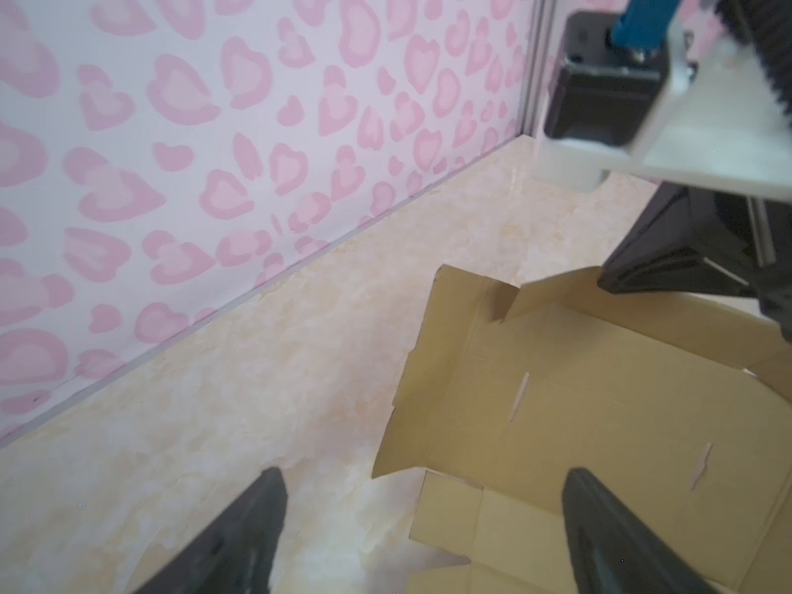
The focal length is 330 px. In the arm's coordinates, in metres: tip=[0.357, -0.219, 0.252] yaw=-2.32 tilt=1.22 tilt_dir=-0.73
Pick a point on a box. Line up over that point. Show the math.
Box: at (661, 390)
Going straight down, the gripper lands at: (436, 582)
Offset right in the picture ≈ 0.171 m
Offset up in the picture ≈ 0.091 m
Picture right, in the arm's axes = (cos(yaw), sin(yaw)) = (cos(-2.32), sin(-2.32)) = (-0.681, -0.732)
Picture up, in the arm's axes = (-sin(yaw), cos(yaw)) = (0.732, -0.681)
Move = offset right × picture right + offset up × picture up = 0.171 × (-0.681, -0.732) + 0.091 × (0.732, -0.681) = (-0.050, -0.187) m
Goal = tip + move = (0.357, -0.219) + (-0.050, -0.187) = (0.307, -0.406) m
Distance to move = √((-0.050)² + (-0.187)²) = 0.194 m
Lined up before the move (within 0.02 m)? 0.194 ≥ 0.02, so no
